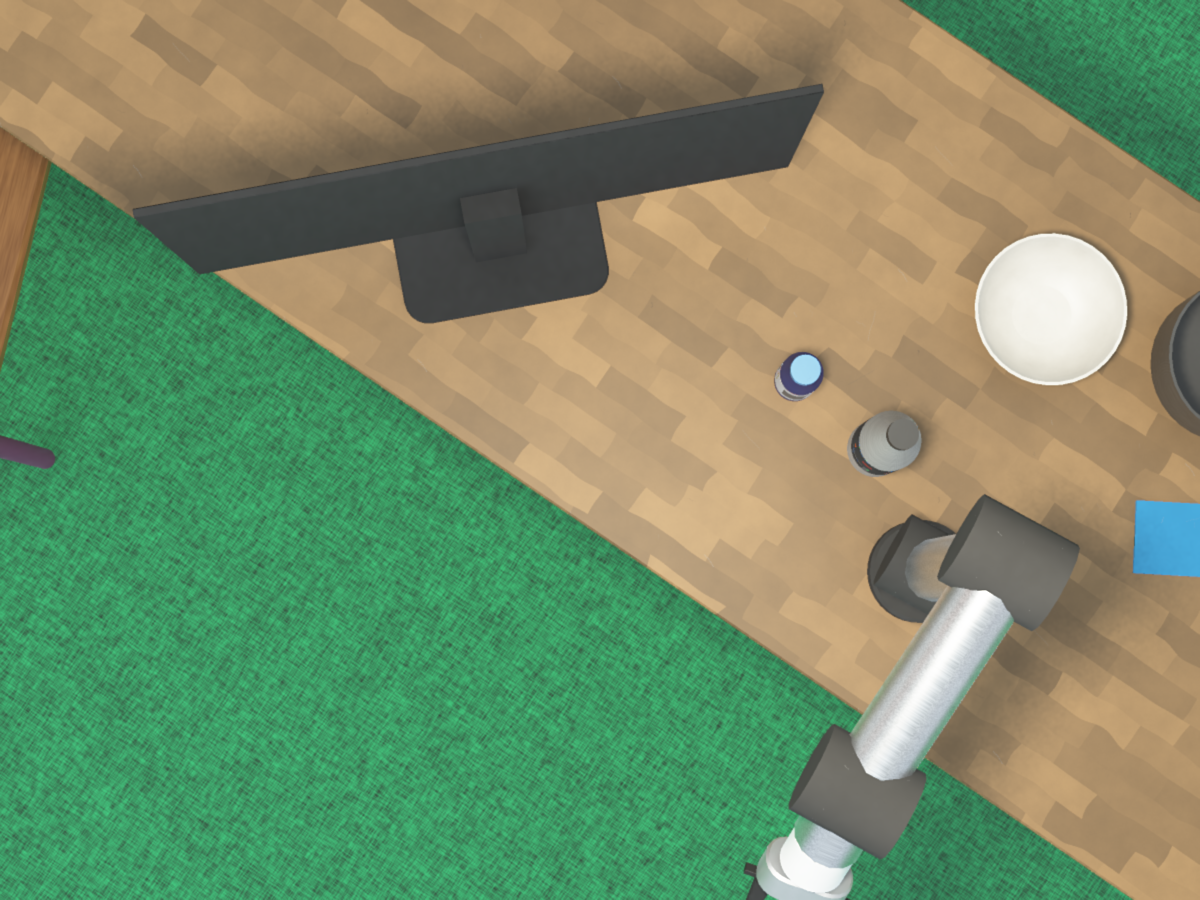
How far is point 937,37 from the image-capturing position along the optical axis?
2.68 meters

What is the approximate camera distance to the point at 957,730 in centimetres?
263.5

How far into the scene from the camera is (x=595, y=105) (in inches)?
105.19

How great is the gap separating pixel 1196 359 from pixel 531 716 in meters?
1.14

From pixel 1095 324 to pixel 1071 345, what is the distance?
33mm

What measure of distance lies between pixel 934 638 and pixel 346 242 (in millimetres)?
788

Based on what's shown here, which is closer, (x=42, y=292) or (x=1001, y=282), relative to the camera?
(x=1001, y=282)

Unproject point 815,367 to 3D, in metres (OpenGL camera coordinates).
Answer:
(0.218, 0.083, -2.527)

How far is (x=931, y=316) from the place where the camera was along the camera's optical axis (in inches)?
104.77

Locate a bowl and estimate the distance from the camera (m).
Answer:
(1051, 309), 2.659 m

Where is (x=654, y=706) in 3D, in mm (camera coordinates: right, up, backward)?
(74, -349, -3410)

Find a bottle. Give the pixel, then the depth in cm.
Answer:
[798,376], 252.7 cm

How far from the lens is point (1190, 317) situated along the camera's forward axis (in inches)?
104.70

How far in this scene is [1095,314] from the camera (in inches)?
104.23

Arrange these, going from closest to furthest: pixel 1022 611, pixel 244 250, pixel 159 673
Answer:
pixel 1022 611 → pixel 244 250 → pixel 159 673

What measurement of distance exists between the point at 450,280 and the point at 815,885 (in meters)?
0.81

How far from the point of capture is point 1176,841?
263.0cm

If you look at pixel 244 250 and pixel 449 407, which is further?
pixel 449 407

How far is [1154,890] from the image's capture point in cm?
262.6
